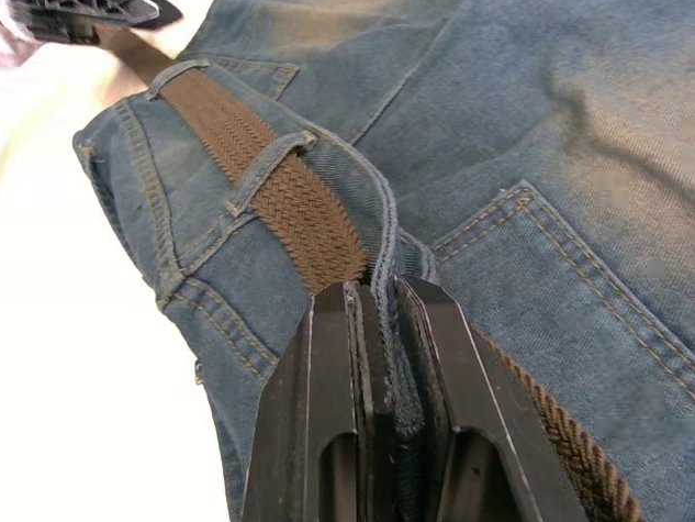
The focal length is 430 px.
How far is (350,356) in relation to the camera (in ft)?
0.217

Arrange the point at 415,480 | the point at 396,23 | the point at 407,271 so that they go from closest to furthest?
1. the point at 415,480
2. the point at 407,271
3. the point at 396,23

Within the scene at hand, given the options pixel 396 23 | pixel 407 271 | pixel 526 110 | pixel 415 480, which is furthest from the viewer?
pixel 396 23

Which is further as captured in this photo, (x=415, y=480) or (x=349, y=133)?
(x=349, y=133)

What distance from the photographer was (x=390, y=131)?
0.193 meters

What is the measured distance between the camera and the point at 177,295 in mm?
144

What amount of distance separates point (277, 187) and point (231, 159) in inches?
1.47

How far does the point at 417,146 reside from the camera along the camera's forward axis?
185 mm

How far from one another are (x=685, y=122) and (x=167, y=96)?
0.239 metres

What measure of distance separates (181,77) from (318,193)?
15.9 centimetres

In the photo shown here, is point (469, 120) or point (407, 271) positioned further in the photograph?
point (469, 120)

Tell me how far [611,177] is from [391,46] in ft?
0.419

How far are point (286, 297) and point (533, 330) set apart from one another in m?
0.077

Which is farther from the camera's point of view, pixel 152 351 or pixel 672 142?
pixel 152 351

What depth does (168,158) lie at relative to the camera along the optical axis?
0.668ft

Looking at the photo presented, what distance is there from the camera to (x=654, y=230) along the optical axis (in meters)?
0.141

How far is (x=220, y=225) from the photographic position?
15.0cm

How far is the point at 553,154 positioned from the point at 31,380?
1.067ft

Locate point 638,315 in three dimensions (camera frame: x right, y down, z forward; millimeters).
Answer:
(87, 16, 128)

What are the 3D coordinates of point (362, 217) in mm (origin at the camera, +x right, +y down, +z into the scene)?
(5, -13, 132)

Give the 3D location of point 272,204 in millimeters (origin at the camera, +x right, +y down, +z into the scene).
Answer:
(-24, -18, 138)

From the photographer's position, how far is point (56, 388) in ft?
0.855

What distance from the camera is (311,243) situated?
0.125 meters
